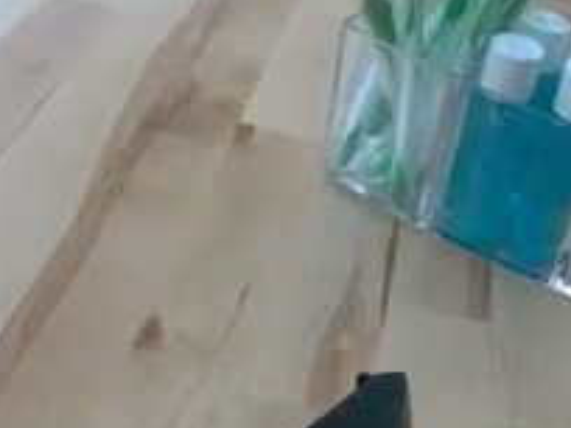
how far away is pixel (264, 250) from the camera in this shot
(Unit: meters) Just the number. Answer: 0.380
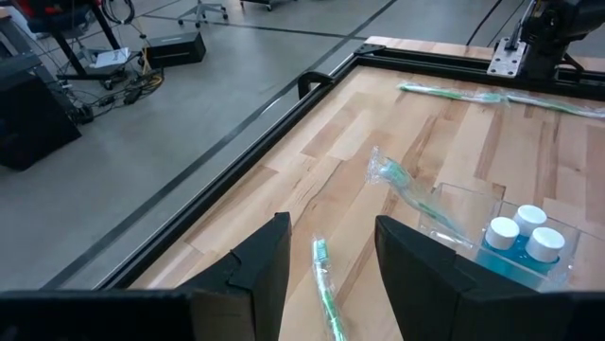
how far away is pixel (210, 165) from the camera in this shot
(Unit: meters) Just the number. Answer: 1.876
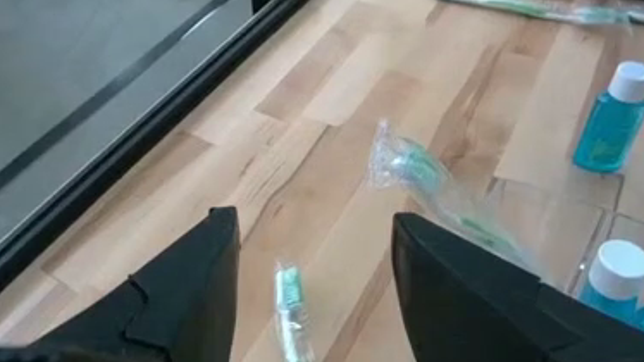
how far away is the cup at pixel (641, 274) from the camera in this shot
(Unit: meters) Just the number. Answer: 0.279
